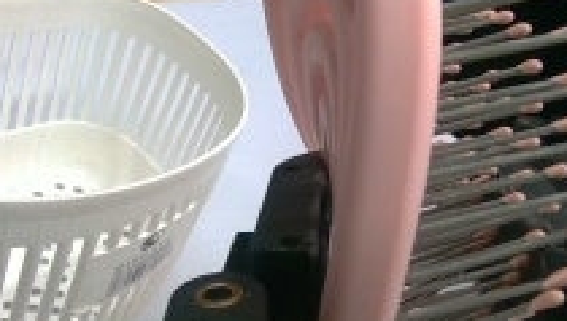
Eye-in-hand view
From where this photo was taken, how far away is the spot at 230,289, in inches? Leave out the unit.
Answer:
3
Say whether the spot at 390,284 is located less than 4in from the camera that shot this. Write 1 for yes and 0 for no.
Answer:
1
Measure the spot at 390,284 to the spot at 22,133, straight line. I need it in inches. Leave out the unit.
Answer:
10
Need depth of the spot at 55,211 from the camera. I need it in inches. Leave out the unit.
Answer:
6
